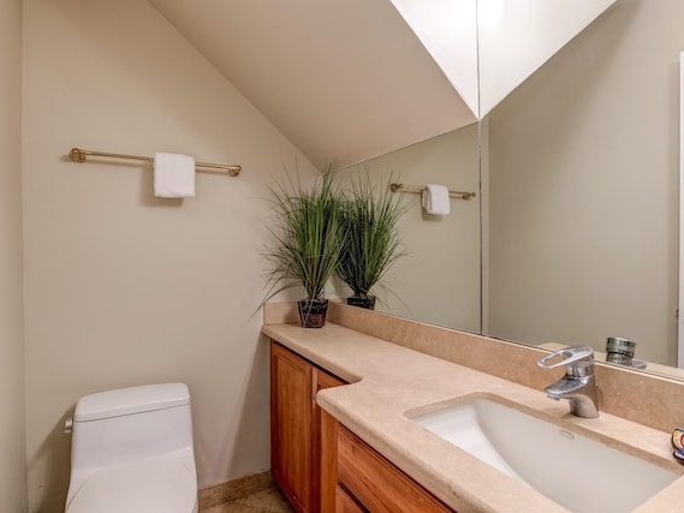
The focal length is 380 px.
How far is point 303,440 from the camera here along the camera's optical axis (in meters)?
1.58

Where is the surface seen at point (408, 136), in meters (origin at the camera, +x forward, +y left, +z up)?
(1.64, -0.29, 0.52)

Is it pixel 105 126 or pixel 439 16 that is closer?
pixel 439 16

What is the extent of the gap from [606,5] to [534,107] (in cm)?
31

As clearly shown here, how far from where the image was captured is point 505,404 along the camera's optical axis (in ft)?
3.30

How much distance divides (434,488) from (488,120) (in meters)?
1.23

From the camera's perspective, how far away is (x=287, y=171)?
2.12 m

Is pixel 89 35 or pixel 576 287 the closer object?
pixel 576 287

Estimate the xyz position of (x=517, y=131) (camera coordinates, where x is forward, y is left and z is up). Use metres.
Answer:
(1.31, -0.61, 0.43)

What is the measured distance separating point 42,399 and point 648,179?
2.28 m

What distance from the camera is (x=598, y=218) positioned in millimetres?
1058

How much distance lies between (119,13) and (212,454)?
2154 millimetres

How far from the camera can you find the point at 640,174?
969 mm

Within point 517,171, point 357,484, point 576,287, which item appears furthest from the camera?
point 517,171

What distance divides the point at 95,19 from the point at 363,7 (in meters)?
1.29

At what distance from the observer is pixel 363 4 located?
1.20 m

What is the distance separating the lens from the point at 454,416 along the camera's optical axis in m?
1.02

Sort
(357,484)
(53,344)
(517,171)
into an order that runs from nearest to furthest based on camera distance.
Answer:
(357,484), (517,171), (53,344)

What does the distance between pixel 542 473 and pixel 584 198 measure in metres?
0.74

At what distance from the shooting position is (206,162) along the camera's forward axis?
6.29 feet

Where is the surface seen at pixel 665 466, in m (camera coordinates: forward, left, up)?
(0.70, -0.60, -0.39)

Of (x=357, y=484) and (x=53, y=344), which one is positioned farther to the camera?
(x=53, y=344)

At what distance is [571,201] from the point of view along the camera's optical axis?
1130 mm
